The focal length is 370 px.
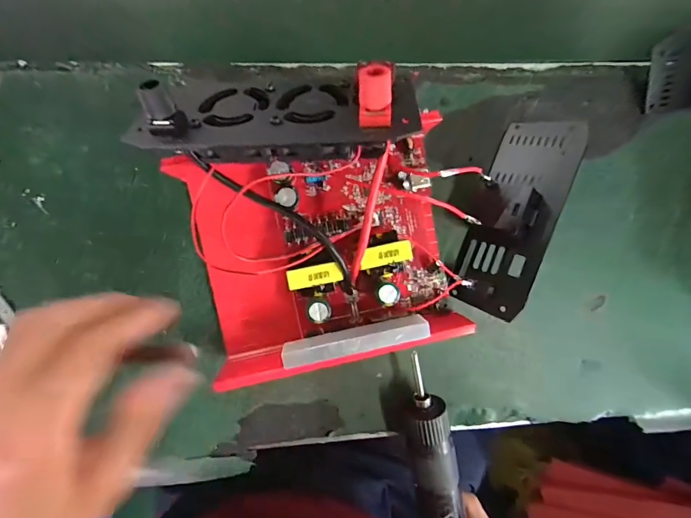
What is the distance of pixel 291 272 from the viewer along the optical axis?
0.740ft

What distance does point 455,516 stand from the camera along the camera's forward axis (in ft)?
0.893

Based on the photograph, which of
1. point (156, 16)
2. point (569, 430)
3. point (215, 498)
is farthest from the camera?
point (156, 16)

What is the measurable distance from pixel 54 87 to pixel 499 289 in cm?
33.5

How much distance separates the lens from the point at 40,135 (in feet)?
0.824

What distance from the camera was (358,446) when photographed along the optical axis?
42.8 cm

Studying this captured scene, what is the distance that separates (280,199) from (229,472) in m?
0.218

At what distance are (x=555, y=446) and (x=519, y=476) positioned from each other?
0.266m

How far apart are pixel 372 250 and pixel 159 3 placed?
178.9cm

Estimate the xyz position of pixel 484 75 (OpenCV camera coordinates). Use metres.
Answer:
(0.104, -0.137, 0.274)

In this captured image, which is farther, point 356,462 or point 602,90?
point 356,462

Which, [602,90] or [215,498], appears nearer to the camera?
[602,90]

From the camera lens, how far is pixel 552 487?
39.62 inches

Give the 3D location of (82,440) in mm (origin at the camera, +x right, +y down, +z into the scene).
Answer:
(-119, 82, 166)

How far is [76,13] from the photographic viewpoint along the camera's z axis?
138.3 centimetres

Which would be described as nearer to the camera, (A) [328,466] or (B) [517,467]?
(A) [328,466]

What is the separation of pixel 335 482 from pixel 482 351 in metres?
0.313

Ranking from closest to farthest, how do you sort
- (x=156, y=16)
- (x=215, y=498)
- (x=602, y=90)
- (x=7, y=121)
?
(x=7, y=121)
(x=602, y=90)
(x=215, y=498)
(x=156, y=16)

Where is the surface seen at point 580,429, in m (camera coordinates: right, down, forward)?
(0.622, 0.452, 0.970)

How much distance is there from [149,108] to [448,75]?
207 millimetres

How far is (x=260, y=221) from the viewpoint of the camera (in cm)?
25.7

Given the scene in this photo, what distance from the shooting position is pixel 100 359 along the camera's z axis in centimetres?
17.9

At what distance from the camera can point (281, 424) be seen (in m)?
0.279
